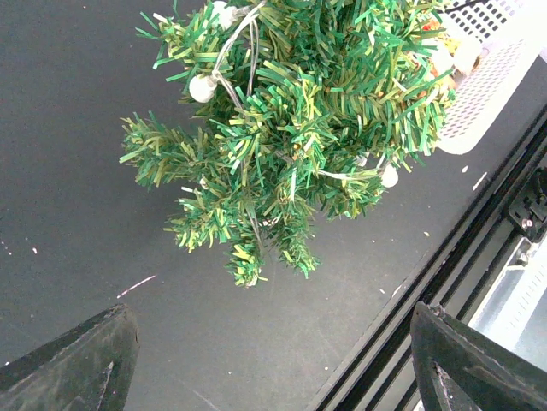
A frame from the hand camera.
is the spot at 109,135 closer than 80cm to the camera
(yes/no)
Yes
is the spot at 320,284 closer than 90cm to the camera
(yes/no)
Yes
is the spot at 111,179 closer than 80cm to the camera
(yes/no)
Yes
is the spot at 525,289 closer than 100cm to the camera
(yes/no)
Yes
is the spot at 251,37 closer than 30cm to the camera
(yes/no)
Yes
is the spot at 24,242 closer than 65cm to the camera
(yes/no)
Yes
